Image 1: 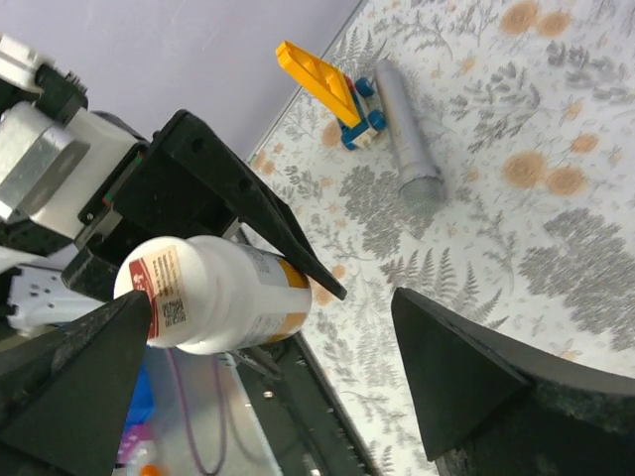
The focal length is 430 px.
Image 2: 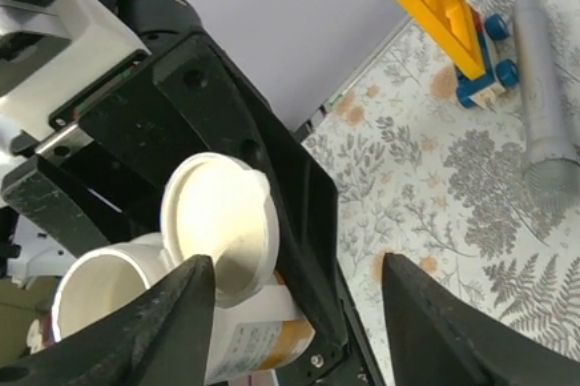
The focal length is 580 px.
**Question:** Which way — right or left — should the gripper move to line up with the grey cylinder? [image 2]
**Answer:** right

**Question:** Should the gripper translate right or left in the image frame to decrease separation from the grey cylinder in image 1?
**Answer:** right

